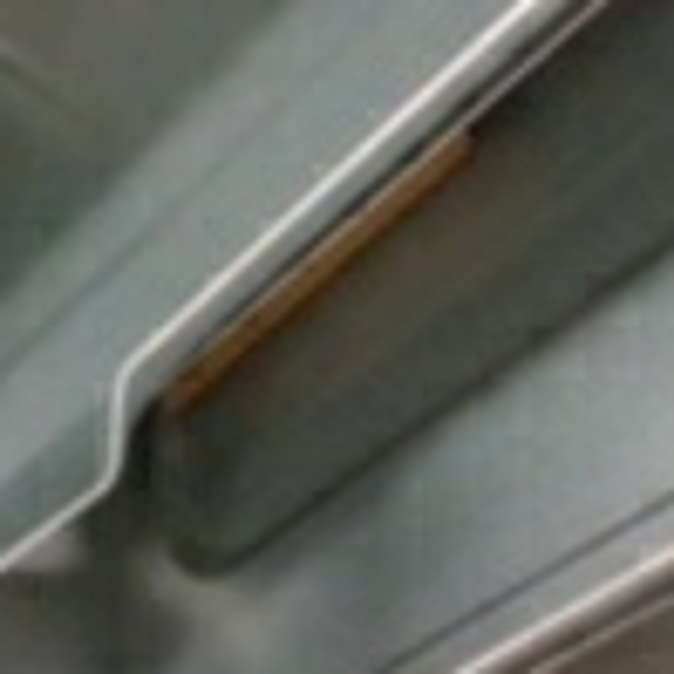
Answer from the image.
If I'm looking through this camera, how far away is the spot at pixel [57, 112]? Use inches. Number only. 7.4
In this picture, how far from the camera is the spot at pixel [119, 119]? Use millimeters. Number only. 165
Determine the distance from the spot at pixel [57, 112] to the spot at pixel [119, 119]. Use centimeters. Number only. 2.7
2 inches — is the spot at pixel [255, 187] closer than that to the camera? No.
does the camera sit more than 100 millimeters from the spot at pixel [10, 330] Yes.
